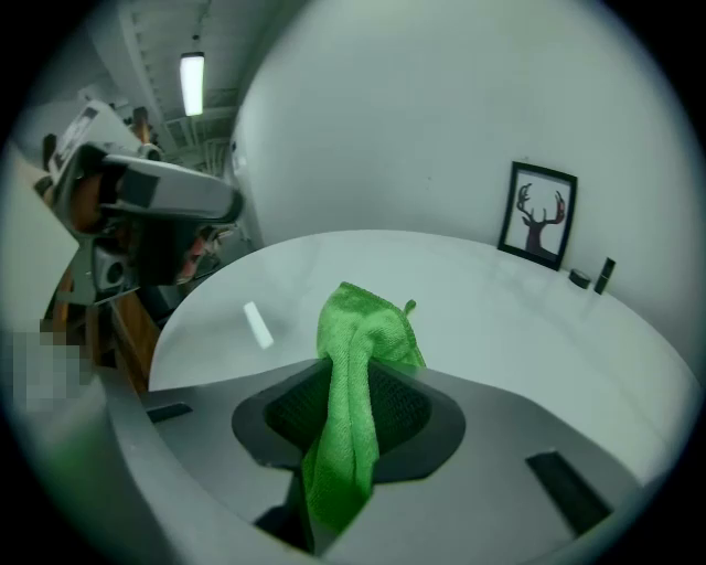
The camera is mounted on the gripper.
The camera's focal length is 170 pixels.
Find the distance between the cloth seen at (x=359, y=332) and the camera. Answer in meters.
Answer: 0.117
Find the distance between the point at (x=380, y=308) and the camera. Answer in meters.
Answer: 0.126
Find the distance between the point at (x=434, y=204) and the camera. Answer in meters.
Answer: 0.422
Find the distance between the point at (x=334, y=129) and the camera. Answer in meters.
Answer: 0.543
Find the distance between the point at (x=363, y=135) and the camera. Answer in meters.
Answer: 0.474
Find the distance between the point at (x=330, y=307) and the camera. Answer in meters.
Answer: 0.132
